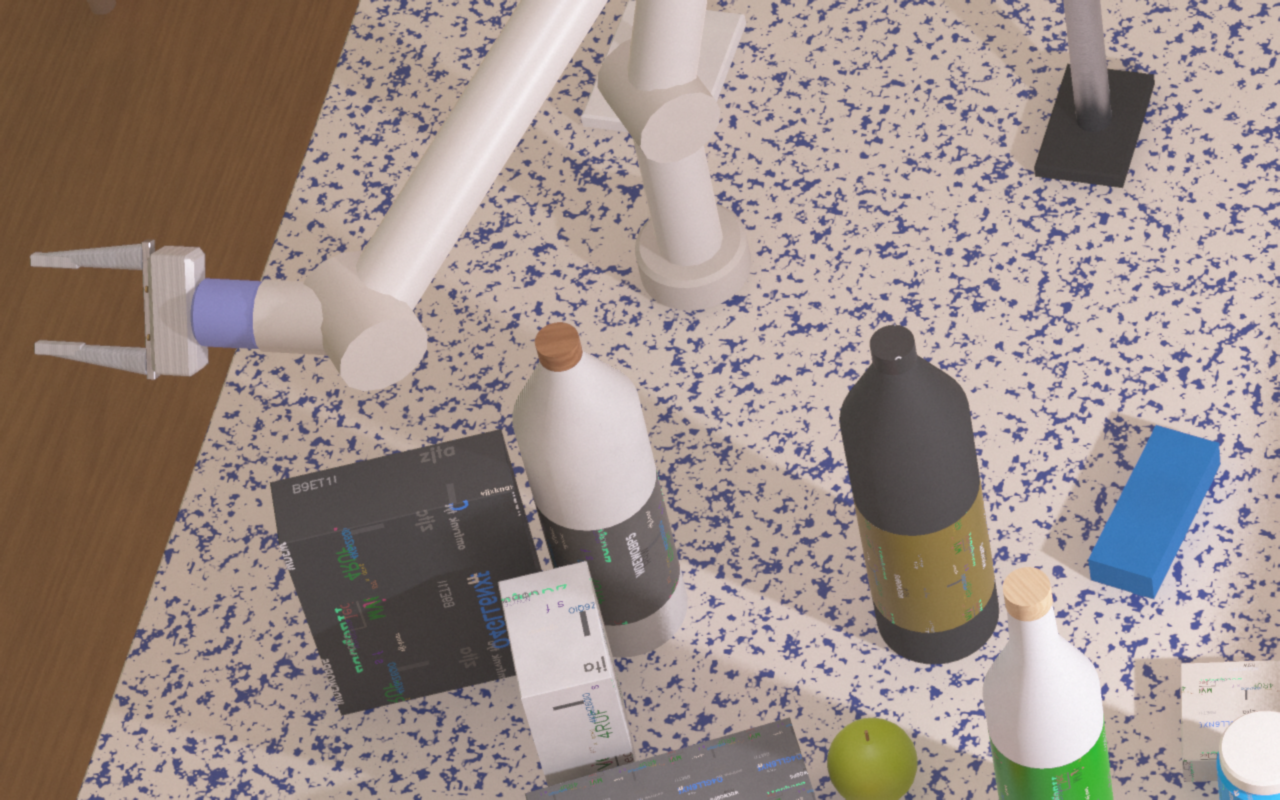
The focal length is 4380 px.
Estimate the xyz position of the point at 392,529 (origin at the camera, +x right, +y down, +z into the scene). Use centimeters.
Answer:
(-16.9, 8.8, 298.7)

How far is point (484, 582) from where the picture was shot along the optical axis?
120.10 inches

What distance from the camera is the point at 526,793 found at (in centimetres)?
299.0

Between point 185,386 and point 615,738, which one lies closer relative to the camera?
point 615,738

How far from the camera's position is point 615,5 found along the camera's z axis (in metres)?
3.533

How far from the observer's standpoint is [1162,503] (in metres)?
3.117

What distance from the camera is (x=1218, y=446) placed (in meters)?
3.144

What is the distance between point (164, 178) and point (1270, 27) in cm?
147.7

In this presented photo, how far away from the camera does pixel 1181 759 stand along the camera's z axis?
9.890 feet

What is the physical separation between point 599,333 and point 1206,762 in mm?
616

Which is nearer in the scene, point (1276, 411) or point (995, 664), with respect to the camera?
point (995, 664)

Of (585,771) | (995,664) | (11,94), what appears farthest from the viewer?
(11,94)

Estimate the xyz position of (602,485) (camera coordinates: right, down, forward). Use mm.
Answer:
(-25, 58, 2980)

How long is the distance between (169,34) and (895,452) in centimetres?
190.5

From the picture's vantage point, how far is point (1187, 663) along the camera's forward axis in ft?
9.939

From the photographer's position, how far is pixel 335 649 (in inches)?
121.28

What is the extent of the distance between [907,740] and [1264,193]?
574mm
